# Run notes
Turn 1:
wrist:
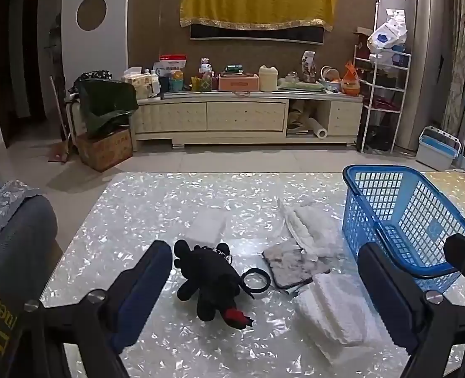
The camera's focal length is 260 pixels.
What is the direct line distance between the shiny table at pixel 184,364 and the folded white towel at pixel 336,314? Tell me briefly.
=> They're about 0.21 meters apart.
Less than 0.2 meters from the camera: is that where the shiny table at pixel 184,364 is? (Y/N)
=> N
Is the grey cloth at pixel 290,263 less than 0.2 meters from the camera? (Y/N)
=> N
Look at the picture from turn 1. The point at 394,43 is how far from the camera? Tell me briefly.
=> Maybe 1.35 meters.
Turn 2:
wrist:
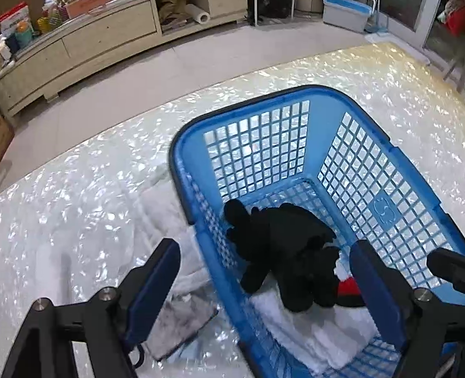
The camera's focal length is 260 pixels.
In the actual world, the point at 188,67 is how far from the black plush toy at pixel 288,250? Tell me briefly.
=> I get 1.28 meters.
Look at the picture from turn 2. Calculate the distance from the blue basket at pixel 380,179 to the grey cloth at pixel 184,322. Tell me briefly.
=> About 0.25 meters apart.
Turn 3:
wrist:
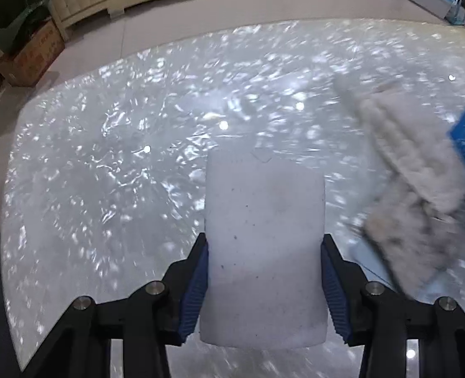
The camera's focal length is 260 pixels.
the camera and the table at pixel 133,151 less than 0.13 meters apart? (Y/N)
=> N
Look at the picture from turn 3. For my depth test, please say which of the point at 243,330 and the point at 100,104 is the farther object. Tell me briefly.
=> I think the point at 100,104.
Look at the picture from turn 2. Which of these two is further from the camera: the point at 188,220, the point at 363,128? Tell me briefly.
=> The more distant is the point at 363,128.
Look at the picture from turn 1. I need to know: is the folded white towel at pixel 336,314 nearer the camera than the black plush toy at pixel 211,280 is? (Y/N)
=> Y
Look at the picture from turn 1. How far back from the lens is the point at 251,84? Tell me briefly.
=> Roughly 1.62 meters from the viewpoint.
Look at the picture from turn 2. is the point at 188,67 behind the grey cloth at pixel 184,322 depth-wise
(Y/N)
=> Y
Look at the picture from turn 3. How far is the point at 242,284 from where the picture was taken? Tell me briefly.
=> Looks like 0.11 meters.
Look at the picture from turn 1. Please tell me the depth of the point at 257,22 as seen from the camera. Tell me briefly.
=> It's roughly 1.62 meters from the lens.
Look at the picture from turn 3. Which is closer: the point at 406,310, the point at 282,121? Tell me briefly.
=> The point at 406,310 is nearer the lens.
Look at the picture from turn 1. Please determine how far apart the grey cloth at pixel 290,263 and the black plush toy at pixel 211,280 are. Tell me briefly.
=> They're about 0.15 meters apart.
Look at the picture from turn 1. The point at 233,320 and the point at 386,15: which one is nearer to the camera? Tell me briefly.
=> The point at 233,320, I think.
